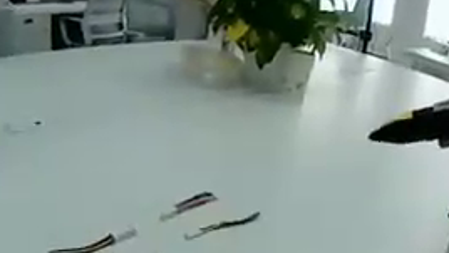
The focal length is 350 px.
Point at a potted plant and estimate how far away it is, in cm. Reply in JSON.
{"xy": [280, 19], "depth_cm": 78.6}
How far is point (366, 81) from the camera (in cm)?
117.1
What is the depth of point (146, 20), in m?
3.024
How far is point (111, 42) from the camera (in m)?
2.989
